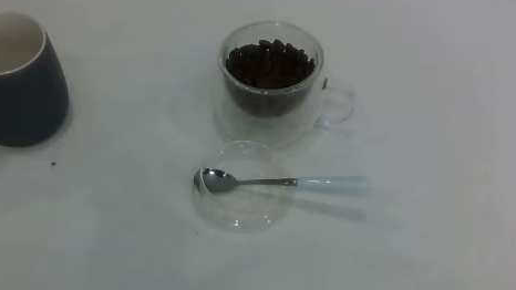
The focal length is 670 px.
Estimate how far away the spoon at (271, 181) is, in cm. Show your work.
True span ≈ 14.8 cm
Endpoints: (193, 181), (369, 181)
Apparent span = 369 - 193 = 176 px
Depth = focal length × true span / apparent span = 670 × 14.8 / 176 = 56.3 cm
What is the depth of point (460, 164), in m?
0.57
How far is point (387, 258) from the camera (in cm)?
53.0
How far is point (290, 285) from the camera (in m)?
0.52
